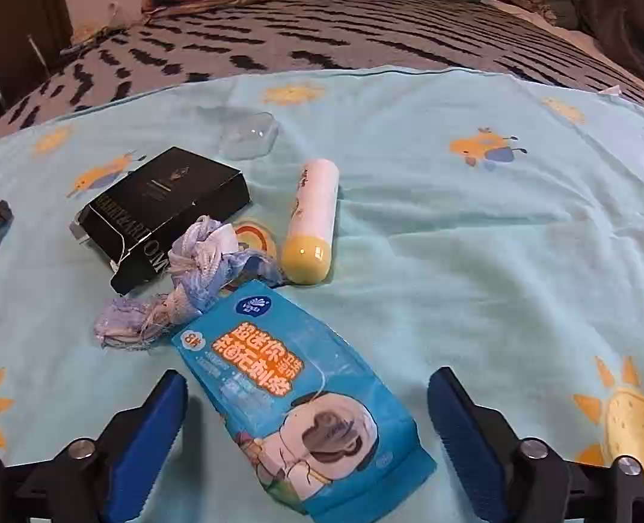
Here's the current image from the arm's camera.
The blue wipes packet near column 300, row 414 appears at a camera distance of 3.8 inches.
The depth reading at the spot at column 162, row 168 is 7.8 inches.
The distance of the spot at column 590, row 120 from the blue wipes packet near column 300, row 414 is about 15.8 inches.
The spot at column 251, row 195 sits 7.9 inches from the camera.
